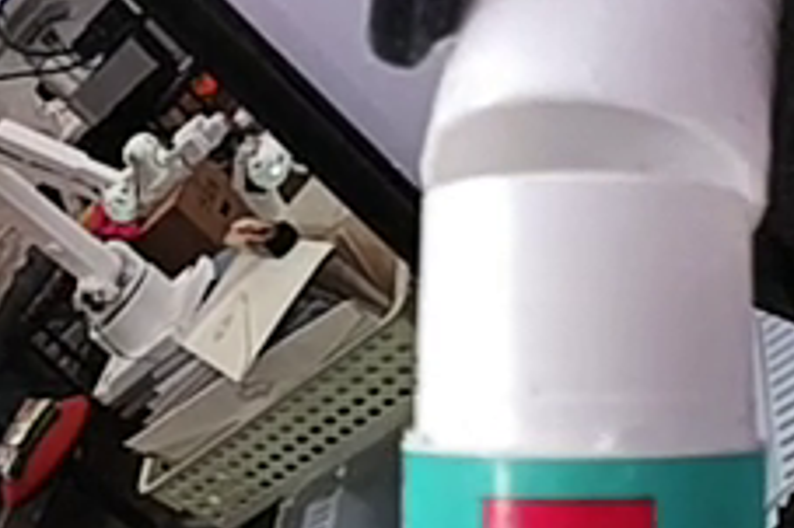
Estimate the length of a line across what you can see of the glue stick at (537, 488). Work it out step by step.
Physical size ≈ 2.1 cm
Endpoints: (406, 486), (759, 494)
Apparent size = √((759 − 406)² + (494 − 486)²) = 353 px
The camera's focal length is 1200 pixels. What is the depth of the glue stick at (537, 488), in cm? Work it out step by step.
Distance = focal length × physical size / apparent size = 1200 × 2.1 / 353 = 7.1 cm
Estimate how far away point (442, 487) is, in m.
0.070
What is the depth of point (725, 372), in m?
0.071
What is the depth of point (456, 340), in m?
0.070
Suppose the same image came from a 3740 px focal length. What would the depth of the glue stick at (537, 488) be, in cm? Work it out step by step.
Distance = focal length × physical size / apparent size = 3740 × 2.1 / 353 = 22.2 cm
